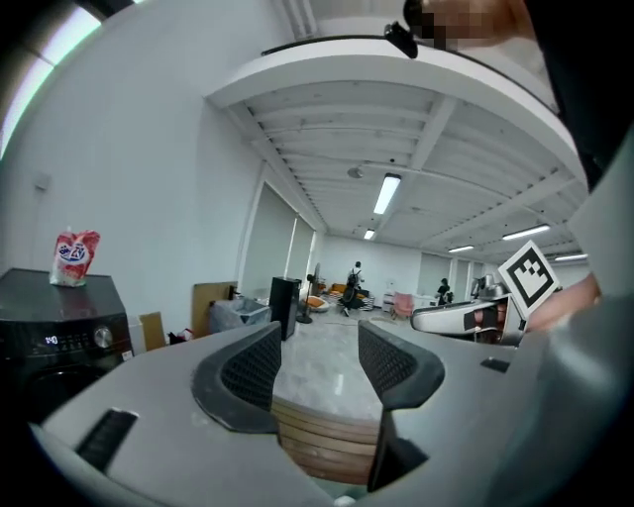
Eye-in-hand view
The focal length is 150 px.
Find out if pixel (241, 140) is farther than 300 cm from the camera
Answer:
No.
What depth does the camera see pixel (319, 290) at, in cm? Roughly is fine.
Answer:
576 cm.
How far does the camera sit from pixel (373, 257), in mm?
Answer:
5442 mm.
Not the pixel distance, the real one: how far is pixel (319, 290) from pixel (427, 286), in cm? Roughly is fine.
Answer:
413 cm.
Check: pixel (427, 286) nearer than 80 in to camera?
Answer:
No.
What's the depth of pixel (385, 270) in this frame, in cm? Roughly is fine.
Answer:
529 cm.
